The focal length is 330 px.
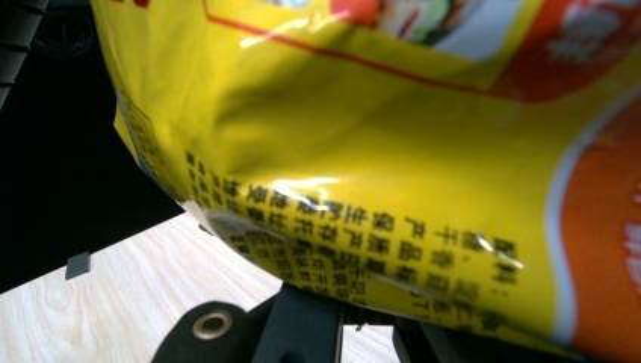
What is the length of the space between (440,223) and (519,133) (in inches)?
0.70

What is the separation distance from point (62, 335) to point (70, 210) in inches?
8.08

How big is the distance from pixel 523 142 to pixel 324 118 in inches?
1.22

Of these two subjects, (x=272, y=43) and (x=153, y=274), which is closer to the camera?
(x=272, y=43)

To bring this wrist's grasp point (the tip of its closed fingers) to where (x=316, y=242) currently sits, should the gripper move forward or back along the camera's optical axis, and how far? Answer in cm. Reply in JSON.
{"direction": "back", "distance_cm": 5.7}

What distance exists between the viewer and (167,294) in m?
0.300

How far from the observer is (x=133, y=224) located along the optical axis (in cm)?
44.0

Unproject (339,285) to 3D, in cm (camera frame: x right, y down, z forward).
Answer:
(0.4, 2.0, 6.2)

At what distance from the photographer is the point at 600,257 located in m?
0.048

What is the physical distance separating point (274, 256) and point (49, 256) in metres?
0.465

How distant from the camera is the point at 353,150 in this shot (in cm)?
5.5

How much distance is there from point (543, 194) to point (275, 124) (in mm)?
44

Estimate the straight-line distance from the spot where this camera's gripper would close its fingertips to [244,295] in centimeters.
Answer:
20.9

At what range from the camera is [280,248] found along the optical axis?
62 millimetres

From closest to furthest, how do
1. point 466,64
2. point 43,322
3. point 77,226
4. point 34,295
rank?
1. point 466,64
2. point 43,322
3. point 34,295
4. point 77,226

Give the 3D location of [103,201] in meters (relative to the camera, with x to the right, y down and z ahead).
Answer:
(-0.294, 0.028, 0.444)

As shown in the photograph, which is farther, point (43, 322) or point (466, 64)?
point (43, 322)

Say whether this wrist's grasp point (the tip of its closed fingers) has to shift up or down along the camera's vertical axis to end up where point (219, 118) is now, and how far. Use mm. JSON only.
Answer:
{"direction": "up", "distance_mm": 17}

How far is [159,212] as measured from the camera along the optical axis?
458 mm

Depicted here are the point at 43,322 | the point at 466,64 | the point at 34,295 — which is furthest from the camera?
the point at 34,295

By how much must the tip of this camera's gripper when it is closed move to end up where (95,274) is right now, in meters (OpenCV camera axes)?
(-0.247, 0.092, 0.234)

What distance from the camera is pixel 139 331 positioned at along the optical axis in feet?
0.859

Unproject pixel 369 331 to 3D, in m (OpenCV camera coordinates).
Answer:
(0.035, 0.107, 0.232)

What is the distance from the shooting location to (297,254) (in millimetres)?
61

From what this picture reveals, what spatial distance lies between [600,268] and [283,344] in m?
0.051

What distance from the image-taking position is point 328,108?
5.3 centimetres

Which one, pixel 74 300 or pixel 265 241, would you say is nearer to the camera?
pixel 265 241
